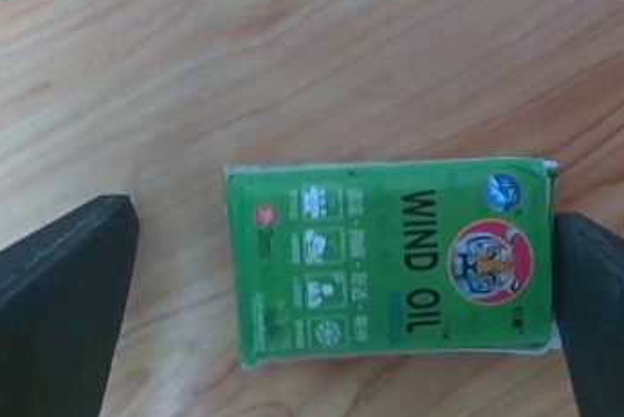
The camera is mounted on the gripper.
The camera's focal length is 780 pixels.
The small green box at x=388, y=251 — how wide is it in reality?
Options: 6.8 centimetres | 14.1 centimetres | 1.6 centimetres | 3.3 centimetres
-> 3.3 centimetres
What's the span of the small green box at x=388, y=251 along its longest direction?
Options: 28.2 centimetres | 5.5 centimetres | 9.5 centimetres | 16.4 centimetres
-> 5.5 centimetres
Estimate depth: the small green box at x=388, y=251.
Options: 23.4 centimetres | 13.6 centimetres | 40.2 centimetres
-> 13.6 centimetres
